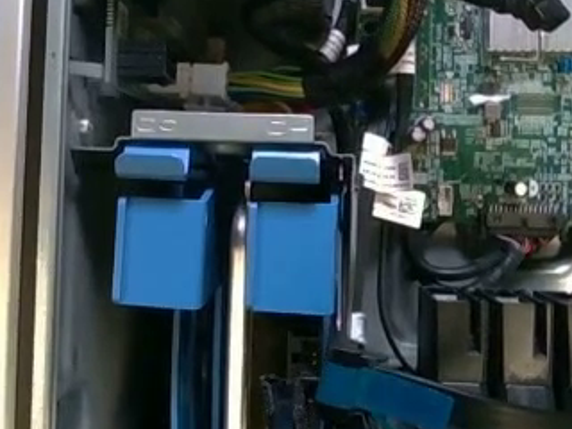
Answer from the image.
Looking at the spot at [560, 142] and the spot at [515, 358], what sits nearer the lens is the spot at [515, 358].
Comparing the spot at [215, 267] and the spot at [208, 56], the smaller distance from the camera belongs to the spot at [215, 267].
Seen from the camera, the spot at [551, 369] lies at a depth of 232 mm.
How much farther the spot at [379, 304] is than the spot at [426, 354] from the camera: 70 mm.
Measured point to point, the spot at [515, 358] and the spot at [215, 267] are 109 mm apart.
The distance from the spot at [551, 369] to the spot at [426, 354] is 39 mm.
